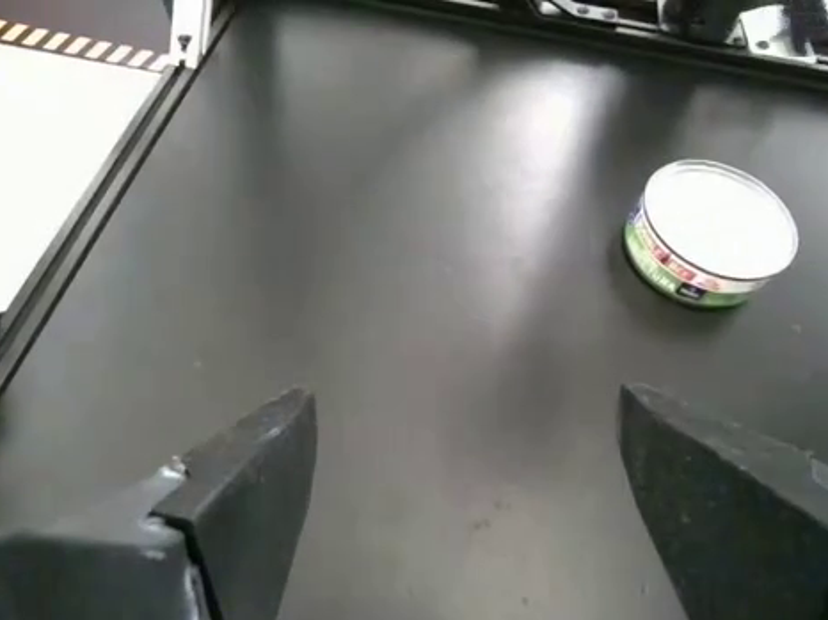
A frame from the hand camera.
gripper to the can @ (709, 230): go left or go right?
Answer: right
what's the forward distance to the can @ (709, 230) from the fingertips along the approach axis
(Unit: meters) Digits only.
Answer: 0.215
